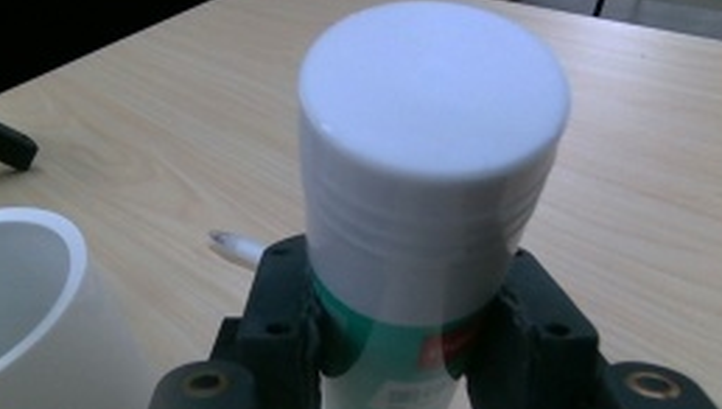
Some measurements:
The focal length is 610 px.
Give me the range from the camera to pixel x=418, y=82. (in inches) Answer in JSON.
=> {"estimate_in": 2.6}
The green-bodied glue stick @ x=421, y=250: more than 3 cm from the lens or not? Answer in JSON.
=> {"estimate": true}
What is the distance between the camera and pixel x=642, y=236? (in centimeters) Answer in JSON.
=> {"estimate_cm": 30.1}
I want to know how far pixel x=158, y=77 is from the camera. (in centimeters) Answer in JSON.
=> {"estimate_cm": 51.3}
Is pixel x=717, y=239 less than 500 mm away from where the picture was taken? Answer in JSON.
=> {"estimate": true}
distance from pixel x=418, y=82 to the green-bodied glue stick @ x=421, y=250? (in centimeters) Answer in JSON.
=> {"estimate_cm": 1.8}
